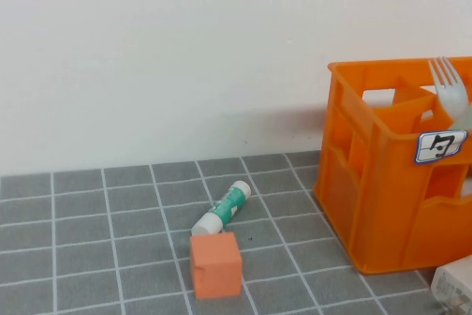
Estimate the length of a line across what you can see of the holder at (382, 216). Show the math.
Actual size ~ 18.0 cm
Opposite edges: (427, 59), (427, 267)
Apparent size = 267 - 59 = 208 px
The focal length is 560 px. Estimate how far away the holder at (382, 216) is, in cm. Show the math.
Depth = focal length * actual size / apparent size = 560 * 18.0 / 208 = 48.5 cm
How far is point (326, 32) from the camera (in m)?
0.560
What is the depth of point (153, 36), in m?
0.525
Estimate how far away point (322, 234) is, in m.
0.525
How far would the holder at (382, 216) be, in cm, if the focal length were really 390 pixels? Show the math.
Depth = focal length * actual size / apparent size = 390 * 18.0 / 208 = 33.8 cm
